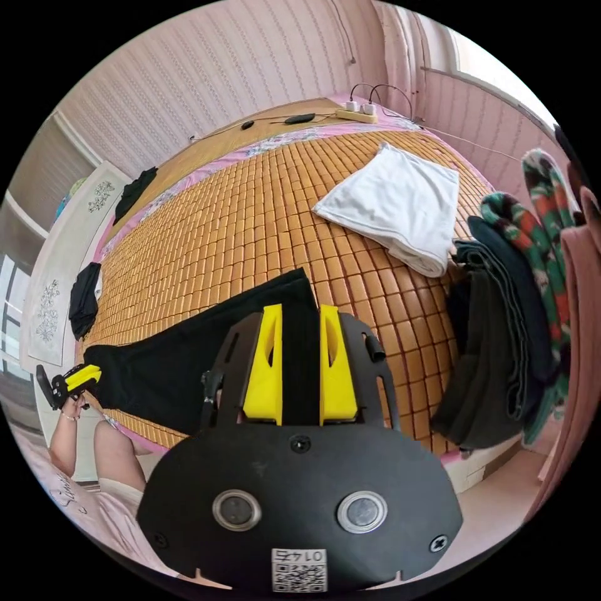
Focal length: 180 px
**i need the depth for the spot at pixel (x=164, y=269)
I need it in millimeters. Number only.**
396

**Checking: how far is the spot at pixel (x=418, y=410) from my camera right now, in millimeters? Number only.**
180

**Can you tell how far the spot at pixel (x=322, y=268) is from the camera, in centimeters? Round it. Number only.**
28

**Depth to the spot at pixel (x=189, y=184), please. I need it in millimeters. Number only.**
560

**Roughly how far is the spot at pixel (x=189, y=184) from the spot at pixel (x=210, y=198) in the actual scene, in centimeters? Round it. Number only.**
30

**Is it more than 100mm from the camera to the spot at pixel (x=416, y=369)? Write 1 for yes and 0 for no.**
1

